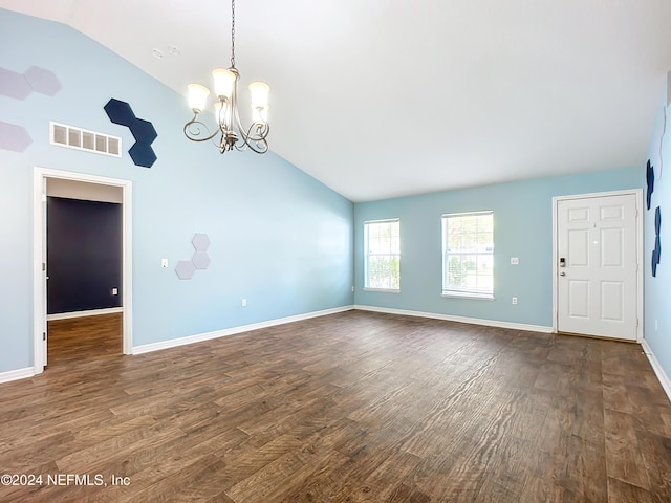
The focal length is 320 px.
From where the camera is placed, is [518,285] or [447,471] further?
[518,285]

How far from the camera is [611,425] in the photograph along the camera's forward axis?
2217mm

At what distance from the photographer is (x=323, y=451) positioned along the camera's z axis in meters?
1.95

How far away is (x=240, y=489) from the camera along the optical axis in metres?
1.63

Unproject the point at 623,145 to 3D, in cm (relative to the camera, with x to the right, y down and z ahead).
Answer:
(353, -131, 394)

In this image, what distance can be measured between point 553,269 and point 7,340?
22.2ft

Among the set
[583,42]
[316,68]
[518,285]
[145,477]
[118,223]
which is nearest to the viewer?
[145,477]

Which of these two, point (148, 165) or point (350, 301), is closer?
point (148, 165)

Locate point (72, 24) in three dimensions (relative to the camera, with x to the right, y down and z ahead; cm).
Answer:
(-285, -246, 348)

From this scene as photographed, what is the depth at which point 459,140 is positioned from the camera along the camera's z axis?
4297 millimetres

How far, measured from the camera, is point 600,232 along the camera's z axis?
4.57 meters

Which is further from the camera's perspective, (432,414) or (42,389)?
(42,389)

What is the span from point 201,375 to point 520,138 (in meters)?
4.62

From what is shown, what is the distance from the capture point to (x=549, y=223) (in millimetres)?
4926

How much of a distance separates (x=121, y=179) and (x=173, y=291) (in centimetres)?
152

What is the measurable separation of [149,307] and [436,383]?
3.50 meters

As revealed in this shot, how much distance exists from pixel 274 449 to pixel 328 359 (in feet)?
5.66

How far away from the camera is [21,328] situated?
323 centimetres

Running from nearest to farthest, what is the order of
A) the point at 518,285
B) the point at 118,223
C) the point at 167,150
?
1. the point at 167,150
2. the point at 518,285
3. the point at 118,223

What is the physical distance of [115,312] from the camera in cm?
670

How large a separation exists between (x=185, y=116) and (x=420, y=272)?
4.70 m

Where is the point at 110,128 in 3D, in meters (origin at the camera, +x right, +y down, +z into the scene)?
(-2.65, -1.45, 3.79)

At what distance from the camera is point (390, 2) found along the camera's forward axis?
8.62 feet
